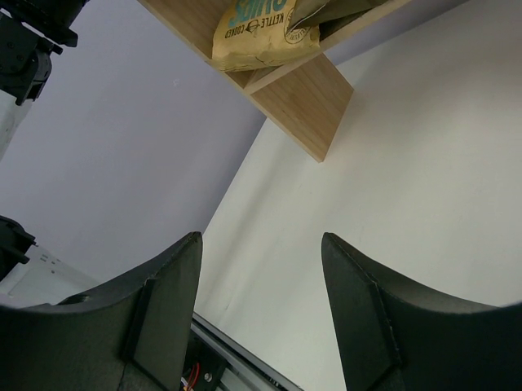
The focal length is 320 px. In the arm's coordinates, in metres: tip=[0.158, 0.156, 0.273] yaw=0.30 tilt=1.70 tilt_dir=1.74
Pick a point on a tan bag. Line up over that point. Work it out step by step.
Tan bag: at (253, 40)
Going straight down, the gripper lands at: (495, 390)
Offset right in the image ≈ -0.004 m
Offset up in the image ≈ 0.357 m
Image right, in the arm's axes = (cos(yaw), sin(yaw)) = (cos(0.30), sin(0.30)) = (0.955, 0.296)
Image up, in the arm's axes = (-sin(yaw), cos(yaw)) = (-0.296, 0.955)
Move = offset right × image right + offset up × image up = -0.004 × (0.955, 0.296) + 0.357 × (-0.296, 0.955) = (-0.109, 0.340) m
Goal = tip + move = (0.158, 0.156) + (-0.109, 0.340) = (0.049, 0.496) m
Length of the move = √((-0.109)² + 0.340²) = 0.357 m
Lined up already (within 0.02 m)? 0.357 ≥ 0.02, so no
